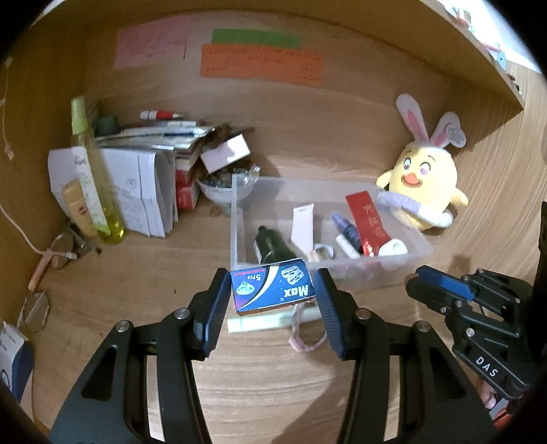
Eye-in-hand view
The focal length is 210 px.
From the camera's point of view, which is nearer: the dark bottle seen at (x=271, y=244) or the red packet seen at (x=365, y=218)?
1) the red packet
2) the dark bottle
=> 2
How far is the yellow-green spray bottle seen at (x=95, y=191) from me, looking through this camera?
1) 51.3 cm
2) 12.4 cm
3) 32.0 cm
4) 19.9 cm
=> 4
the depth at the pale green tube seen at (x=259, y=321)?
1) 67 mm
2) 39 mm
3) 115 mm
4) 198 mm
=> 4
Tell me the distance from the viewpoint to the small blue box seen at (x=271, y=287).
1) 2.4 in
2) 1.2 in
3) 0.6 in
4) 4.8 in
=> 4
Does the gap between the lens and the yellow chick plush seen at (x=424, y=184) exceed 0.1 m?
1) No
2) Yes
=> 2
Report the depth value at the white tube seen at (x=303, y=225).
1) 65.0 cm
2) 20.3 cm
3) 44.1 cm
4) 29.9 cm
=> 4
